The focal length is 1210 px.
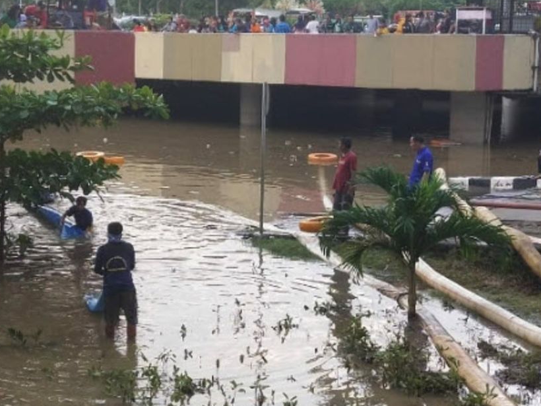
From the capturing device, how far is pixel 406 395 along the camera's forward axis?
1022 centimetres

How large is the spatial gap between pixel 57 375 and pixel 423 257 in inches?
248

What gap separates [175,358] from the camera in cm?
1135

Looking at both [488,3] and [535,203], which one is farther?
[488,3]

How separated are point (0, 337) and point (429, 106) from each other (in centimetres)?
2743

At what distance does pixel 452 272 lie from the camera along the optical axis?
15.0 meters

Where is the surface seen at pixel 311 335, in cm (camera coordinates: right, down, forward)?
(42, 134, 1234)

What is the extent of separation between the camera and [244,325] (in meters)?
12.7

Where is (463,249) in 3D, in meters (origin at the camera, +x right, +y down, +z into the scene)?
(1.98, 0.47, 12.51)

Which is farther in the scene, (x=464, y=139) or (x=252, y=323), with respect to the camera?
(x=464, y=139)

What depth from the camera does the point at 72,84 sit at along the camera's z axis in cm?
1541

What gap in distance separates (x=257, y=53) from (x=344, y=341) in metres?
21.8

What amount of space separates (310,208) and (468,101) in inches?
458

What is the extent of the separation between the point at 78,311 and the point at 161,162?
1463 cm

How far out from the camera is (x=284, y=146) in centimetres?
3109

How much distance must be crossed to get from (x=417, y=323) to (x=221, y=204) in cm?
958

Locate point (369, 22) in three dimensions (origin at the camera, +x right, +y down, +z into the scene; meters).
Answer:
(3.03, -5.51, 37.06)

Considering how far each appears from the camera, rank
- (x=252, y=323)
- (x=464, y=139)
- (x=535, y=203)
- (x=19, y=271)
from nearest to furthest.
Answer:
(x=252, y=323) → (x=19, y=271) → (x=535, y=203) → (x=464, y=139)

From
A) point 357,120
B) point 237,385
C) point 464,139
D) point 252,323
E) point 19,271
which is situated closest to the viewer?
point 237,385

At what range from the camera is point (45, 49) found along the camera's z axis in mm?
14647

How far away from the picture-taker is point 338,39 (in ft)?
104

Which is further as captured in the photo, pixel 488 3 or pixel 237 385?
pixel 488 3

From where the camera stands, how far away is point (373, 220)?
1244cm
